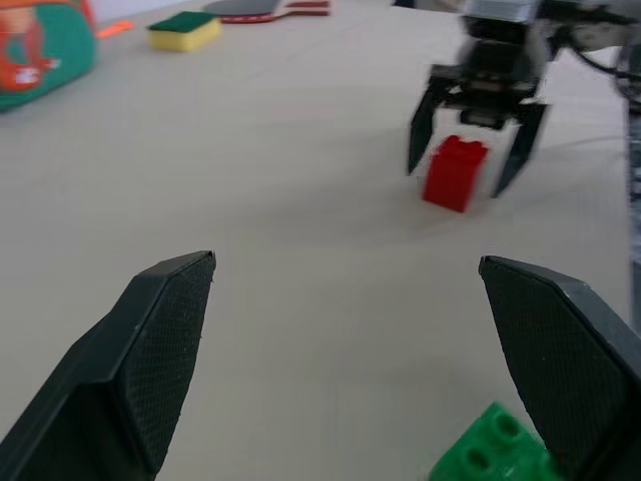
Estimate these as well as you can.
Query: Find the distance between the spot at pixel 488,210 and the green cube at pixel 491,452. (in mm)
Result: 181 mm.
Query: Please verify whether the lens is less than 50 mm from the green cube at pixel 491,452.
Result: No.
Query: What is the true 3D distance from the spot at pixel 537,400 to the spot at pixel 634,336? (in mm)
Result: 22 mm.
